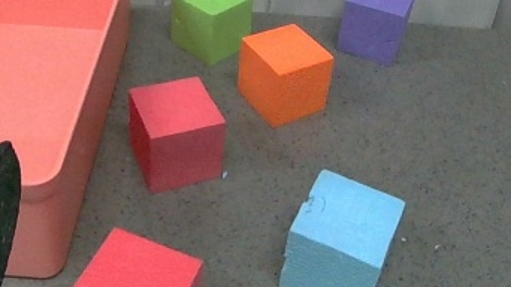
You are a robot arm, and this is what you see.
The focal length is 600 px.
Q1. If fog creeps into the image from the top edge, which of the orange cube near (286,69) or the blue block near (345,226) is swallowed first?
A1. the orange cube

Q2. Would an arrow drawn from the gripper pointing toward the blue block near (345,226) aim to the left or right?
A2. right

